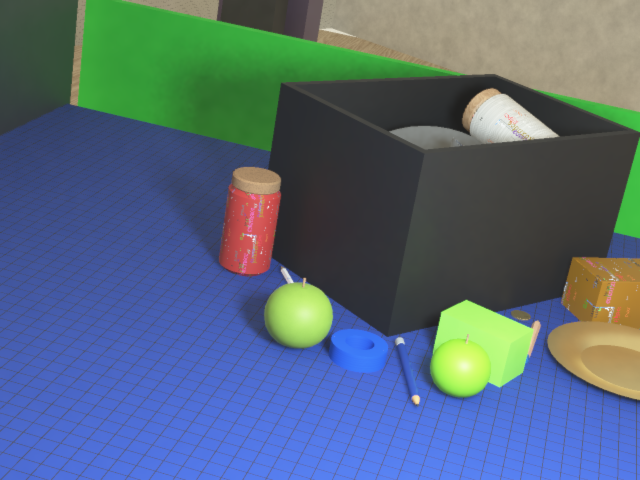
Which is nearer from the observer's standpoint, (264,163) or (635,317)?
(635,317)

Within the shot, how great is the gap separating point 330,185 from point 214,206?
29.1 centimetres

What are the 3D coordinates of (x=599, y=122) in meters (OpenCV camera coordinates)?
(0.362, -0.152, 1.476)

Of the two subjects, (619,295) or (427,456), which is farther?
(619,295)

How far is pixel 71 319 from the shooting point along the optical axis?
120.9 centimetres

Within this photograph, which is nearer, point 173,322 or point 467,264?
point 173,322

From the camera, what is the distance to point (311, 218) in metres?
1.372

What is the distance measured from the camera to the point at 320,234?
4.470 feet

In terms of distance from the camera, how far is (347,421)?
1.106 m

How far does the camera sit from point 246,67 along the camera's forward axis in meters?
1.900

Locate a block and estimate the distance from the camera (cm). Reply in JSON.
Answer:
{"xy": [489, 336], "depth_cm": 121.5}

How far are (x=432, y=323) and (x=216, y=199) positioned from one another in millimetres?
420

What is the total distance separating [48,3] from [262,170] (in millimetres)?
589

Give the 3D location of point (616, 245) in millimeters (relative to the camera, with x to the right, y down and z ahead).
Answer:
(441, 8, 1693)

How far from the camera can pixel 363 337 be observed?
1.238 meters

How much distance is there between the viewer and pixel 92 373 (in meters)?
1.113

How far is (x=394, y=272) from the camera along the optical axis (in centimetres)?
126.7

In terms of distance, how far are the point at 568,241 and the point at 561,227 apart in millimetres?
31
